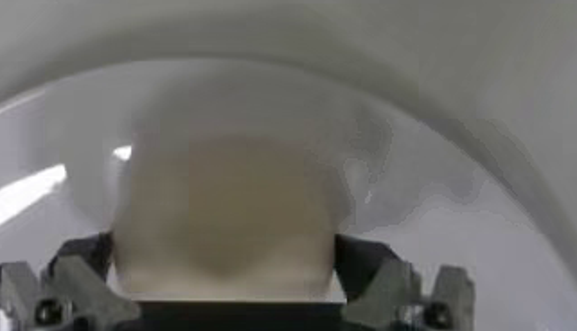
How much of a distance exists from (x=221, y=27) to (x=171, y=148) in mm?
57

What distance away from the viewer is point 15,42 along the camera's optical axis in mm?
227

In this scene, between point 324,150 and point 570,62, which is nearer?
point 324,150

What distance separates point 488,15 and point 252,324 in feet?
0.553

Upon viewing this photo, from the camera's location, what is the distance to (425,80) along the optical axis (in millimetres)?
253

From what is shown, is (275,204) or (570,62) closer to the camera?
(275,204)

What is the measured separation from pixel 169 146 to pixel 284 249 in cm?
5.7

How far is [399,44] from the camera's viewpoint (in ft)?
0.822

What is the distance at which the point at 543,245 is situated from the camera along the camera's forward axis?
230 millimetres

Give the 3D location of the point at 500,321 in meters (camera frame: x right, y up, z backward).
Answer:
(0.079, -0.058, -0.246)

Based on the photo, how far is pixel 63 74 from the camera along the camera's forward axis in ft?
0.758

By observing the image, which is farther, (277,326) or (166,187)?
(166,187)

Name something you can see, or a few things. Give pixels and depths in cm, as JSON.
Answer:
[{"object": "bun", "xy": [225, 214], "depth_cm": 21.4}]

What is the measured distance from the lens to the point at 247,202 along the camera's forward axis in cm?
21.5

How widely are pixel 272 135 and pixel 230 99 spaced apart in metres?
0.021

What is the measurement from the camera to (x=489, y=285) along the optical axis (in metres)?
0.243

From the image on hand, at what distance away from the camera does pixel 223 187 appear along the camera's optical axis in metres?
0.214

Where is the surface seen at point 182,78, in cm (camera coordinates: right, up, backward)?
(-3.9, 3.2, -21.3)
